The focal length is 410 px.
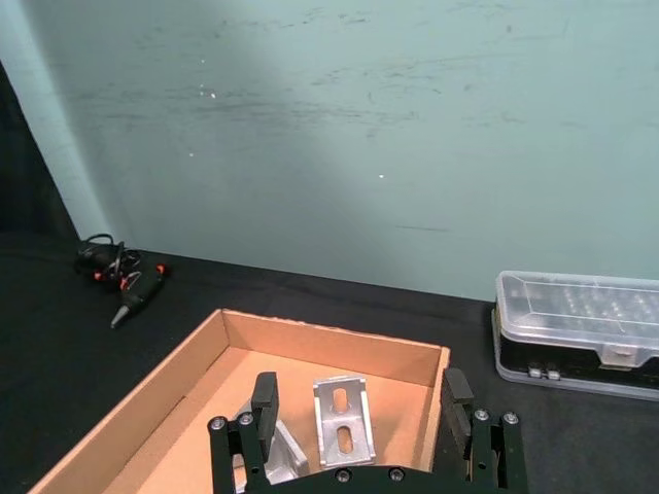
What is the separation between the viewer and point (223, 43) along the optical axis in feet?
2.26

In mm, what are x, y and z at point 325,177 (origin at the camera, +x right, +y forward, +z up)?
(-5, 725, 126)

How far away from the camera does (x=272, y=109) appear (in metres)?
0.71

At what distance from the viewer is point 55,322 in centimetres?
43.1

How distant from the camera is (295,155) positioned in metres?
0.73

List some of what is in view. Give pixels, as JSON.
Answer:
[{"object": "clear-lidded case", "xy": [577, 331]}]

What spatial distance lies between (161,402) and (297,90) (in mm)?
538

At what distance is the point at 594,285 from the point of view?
33.7cm

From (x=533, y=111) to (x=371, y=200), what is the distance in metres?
0.28

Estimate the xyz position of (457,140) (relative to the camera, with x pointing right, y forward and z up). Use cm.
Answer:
(19.4, 60.7, 16.1)

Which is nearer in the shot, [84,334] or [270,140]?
[84,334]

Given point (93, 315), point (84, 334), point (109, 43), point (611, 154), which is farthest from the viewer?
point (109, 43)

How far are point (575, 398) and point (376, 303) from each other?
19.0 centimetres

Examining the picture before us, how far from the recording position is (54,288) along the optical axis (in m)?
0.50

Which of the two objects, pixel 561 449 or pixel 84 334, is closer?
pixel 561 449

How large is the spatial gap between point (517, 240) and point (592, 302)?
0.34m

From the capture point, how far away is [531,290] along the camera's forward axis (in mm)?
335

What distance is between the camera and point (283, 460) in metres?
0.25
